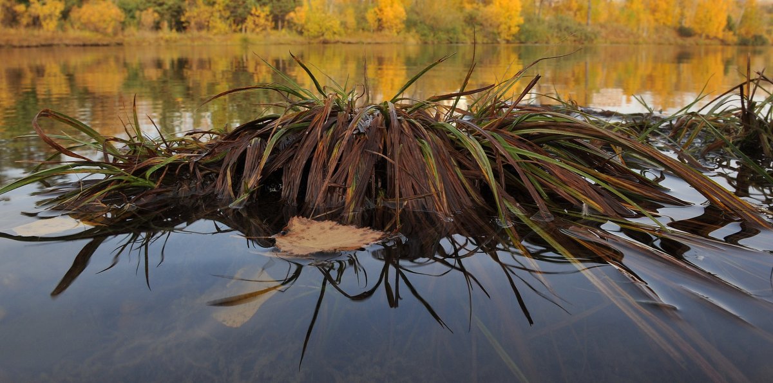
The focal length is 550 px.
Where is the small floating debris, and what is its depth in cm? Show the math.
Pixel: (323, 237)
Endpoints: (273, 237), (386, 235)
Span in the image = √((386 - 273)² + (237 - 235)²) = 113 px
Physical span ≈ 6.0 cm
Depth = focal length × physical span / span in the image = 550 × 6.0 / 113 = 29.2 cm
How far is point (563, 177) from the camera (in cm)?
34.7
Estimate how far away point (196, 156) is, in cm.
40.8
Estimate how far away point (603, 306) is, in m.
0.235
